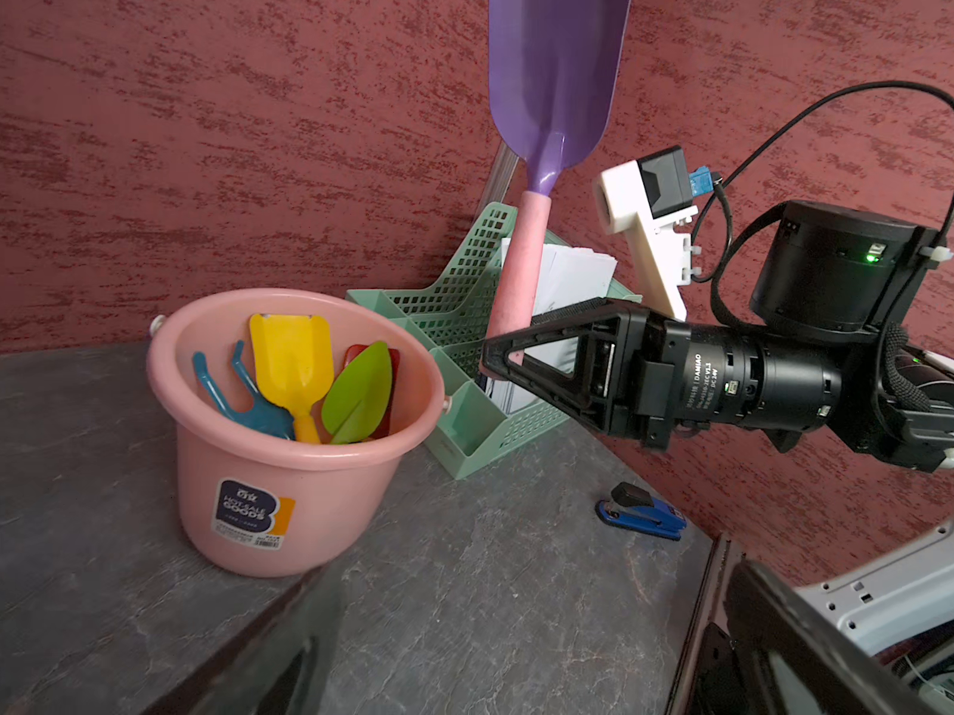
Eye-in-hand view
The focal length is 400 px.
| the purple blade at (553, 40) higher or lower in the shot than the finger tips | higher |
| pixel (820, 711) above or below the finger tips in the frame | below |
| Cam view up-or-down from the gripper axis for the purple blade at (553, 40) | up |
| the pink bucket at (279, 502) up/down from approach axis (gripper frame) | 138 mm down |
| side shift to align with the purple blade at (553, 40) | 9 mm to the right |
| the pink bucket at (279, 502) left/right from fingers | 190 mm to the left |
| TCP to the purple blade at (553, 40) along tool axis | 181 mm |
